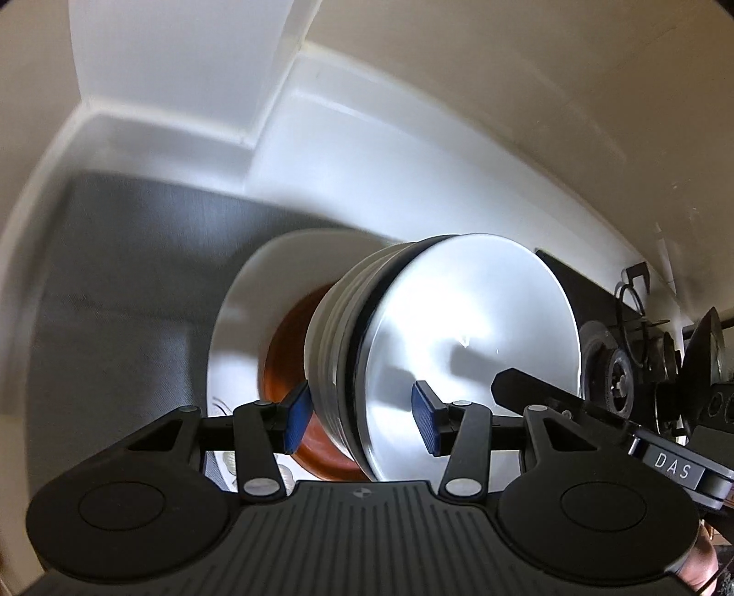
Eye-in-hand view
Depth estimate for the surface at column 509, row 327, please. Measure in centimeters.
16.4 centimeters

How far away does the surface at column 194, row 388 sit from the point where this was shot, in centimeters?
21.2 centimeters

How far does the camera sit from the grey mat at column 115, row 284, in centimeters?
19.6 centimeters

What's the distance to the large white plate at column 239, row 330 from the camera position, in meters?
0.208 meters

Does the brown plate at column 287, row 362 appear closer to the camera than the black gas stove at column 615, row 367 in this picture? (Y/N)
Y

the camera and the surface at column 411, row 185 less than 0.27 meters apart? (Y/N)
N

